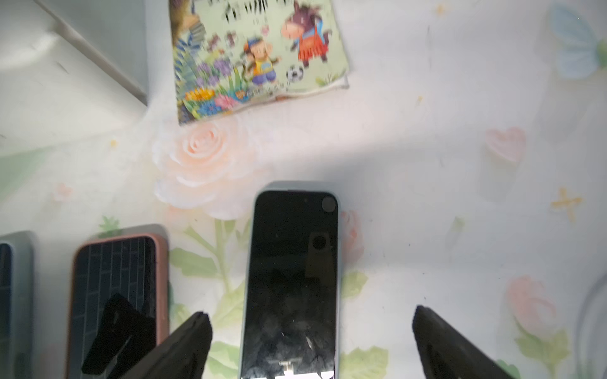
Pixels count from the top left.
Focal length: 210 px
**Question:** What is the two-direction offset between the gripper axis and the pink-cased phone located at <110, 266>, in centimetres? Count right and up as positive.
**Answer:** (-16.2, -3.8)

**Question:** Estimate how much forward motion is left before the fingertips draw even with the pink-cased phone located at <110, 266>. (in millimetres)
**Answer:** 68

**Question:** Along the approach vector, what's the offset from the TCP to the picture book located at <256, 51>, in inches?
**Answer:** 7.6

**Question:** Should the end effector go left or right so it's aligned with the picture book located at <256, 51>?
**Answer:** left

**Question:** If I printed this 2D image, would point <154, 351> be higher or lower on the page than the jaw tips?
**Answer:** lower

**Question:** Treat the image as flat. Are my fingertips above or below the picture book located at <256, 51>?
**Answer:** below

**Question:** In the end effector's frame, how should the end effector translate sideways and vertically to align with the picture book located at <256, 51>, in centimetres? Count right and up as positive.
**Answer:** (-5.4, 11.4)

